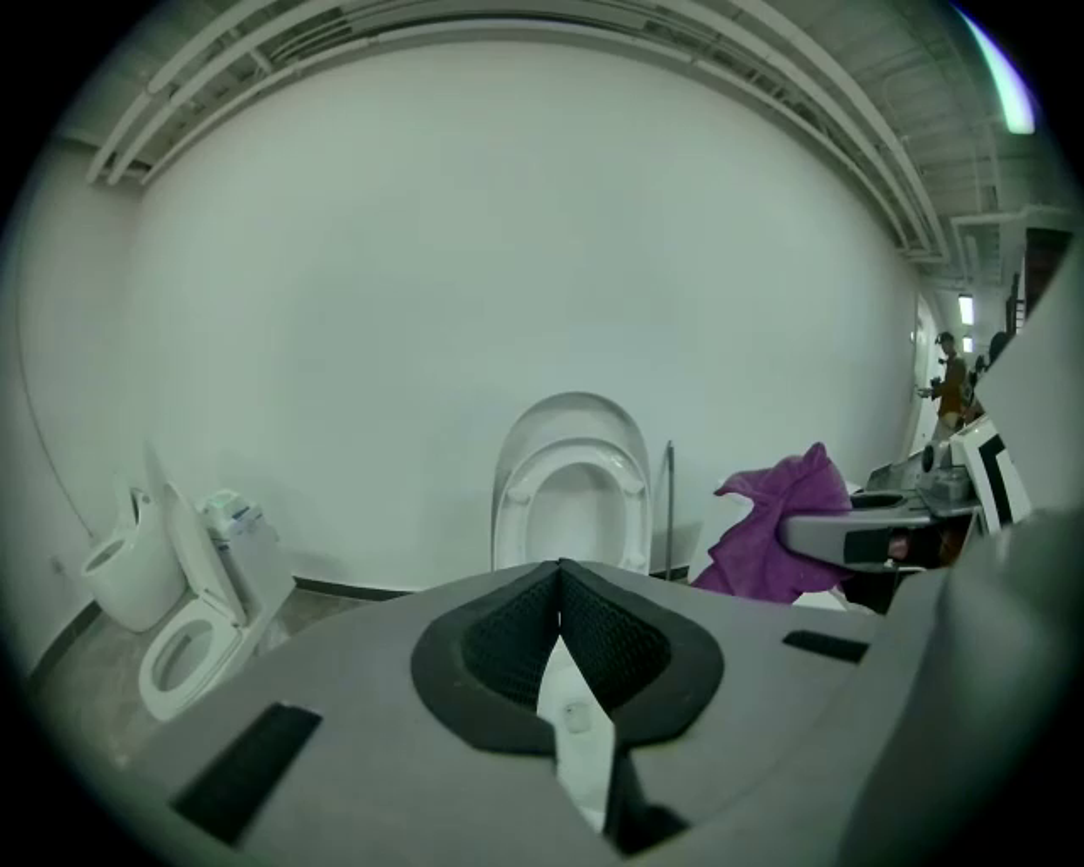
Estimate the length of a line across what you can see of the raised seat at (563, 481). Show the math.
Physical size ≈ 34.7 cm
Edge pixels: (493, 479), (647, 484)
Apparent size = √((647 - 493)² + (484 - 479)²) = 154 px
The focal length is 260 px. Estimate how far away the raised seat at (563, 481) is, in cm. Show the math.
Depth = focal length × physical size / apparent size = 260 × 34.7 / 154 = 58.6 cm
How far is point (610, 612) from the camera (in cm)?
7.2
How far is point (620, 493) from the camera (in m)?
0.573
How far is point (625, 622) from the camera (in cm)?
6.6
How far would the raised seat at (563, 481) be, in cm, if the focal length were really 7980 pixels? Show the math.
Depth = focal length × physical size / apparent size = 7980 × 34.7 / 154 = 1798.1 cm
